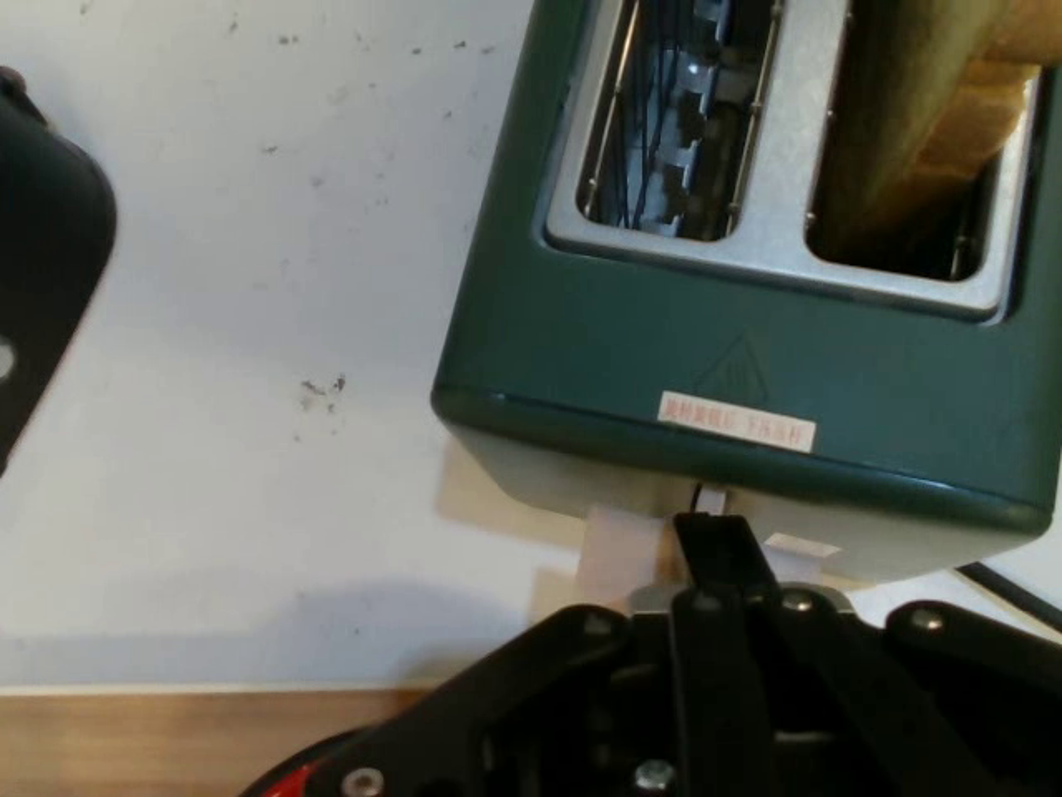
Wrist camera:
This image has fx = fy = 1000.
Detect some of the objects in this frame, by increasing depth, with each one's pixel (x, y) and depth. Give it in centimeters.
- green toaster: [646, 311], 20.6 cm
- bread slice: [930, 92], 20.9 cm
- black plastic object: [58, 210], 37.2 cm

